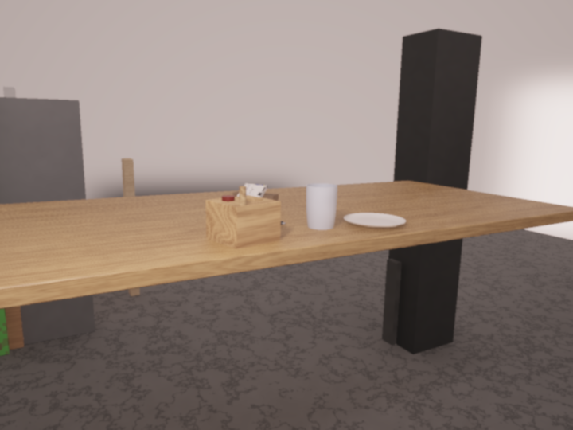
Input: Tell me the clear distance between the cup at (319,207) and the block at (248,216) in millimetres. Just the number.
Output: 116
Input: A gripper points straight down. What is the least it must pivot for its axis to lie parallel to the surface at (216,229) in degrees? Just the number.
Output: 0
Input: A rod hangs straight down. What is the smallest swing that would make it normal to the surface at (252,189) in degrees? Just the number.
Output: 30
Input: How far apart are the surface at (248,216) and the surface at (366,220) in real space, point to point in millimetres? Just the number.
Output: 360
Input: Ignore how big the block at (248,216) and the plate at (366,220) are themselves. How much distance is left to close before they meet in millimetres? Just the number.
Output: 204
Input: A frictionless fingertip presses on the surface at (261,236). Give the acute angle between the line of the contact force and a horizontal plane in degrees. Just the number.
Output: 0
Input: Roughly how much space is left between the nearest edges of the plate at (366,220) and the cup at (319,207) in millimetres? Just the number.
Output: 35
